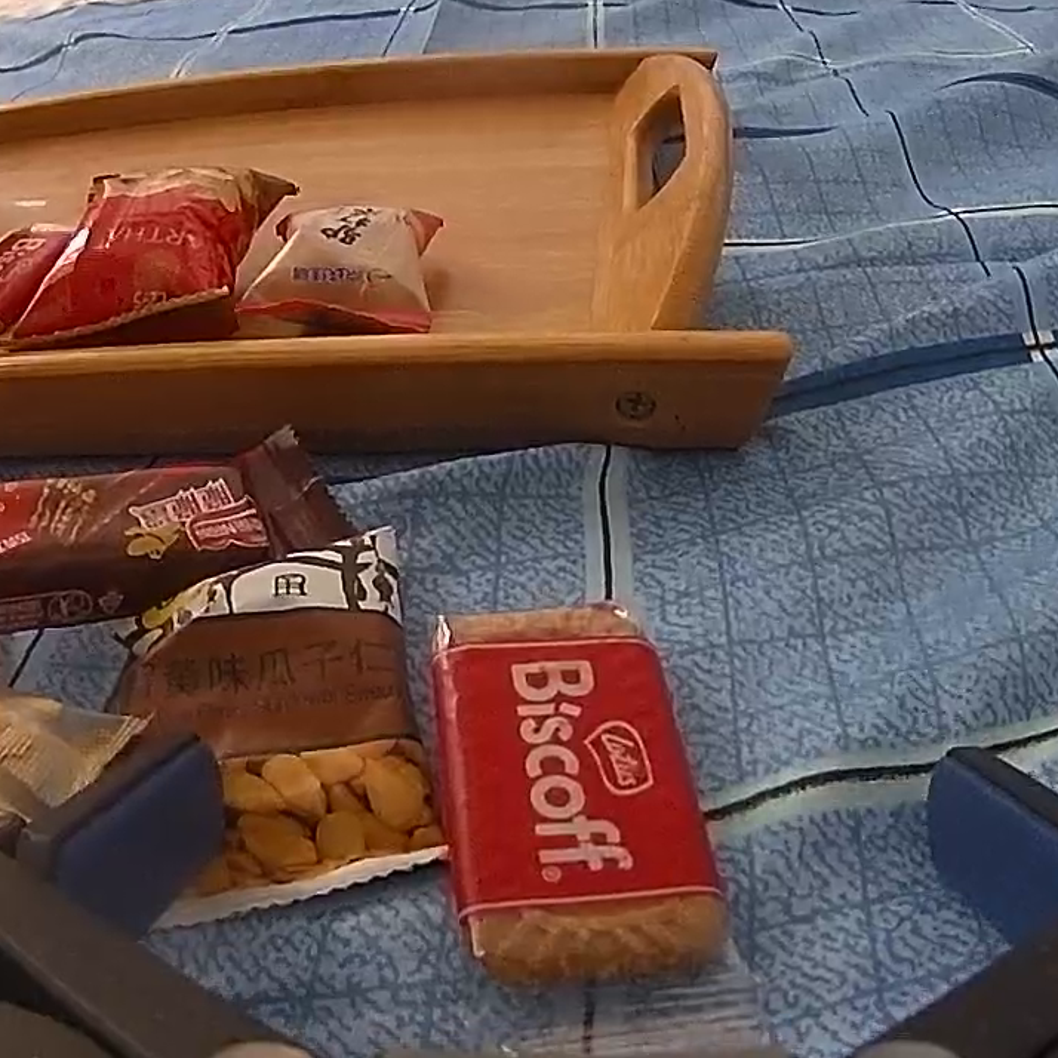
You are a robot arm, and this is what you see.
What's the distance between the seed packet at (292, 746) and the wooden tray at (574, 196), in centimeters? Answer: About 22.6 centimeters apart.
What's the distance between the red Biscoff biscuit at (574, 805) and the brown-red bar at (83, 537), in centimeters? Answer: About 9.8 centimeters apart.
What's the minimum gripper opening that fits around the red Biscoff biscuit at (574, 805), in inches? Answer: Close to 1.4 inches.
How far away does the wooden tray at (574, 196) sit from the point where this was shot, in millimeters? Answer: The wooden tray at (574, 196) sits about 339 millimeters away.
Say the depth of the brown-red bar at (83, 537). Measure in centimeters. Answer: The camera is 17.8 centimeters from the brown-red bar at (83, 537).
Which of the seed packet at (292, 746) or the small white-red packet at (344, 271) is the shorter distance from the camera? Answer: It's the seed packet.
